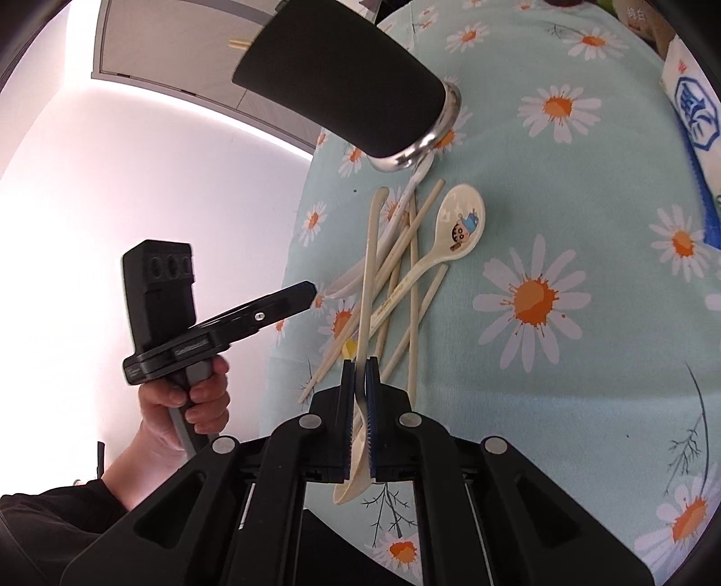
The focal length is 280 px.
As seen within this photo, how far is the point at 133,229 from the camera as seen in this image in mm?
989

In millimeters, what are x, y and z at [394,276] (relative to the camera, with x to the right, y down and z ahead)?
(26, -16, 195)

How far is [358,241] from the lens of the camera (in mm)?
247

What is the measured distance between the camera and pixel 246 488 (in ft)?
0.20

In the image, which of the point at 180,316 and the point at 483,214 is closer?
the point at 483,214

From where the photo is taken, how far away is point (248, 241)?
140.1 cm

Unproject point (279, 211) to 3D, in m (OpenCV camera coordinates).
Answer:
(-0.460, -0.515, 1.523)

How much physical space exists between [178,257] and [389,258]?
0.19 metres

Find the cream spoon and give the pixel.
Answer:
(367, 298)

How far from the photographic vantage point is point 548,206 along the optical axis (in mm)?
118

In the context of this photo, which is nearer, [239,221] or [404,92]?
[404,92]

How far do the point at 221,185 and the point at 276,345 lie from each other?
1.34 metres

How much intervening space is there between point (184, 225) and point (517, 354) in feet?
4.84

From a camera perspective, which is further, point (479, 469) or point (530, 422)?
point (530, 422)

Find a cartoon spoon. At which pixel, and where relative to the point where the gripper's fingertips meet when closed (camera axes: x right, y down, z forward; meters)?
(460,226), offset (0.061, -0.081, 0.027)

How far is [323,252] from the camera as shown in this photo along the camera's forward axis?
0.29 metres

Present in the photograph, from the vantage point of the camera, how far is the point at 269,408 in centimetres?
31.1

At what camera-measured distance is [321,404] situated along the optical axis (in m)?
0.09

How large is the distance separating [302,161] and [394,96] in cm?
168.0
